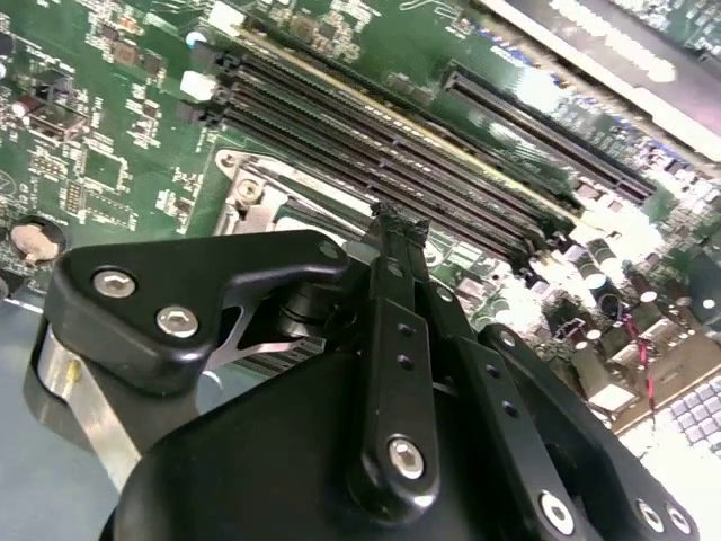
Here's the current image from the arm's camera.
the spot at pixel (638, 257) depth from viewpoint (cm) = 19.2
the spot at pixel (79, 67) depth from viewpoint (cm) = 15.9
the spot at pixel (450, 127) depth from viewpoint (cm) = 16.3
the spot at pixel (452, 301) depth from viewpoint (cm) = 12.1
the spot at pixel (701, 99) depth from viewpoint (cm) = 8.7
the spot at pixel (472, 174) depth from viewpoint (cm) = 17.0
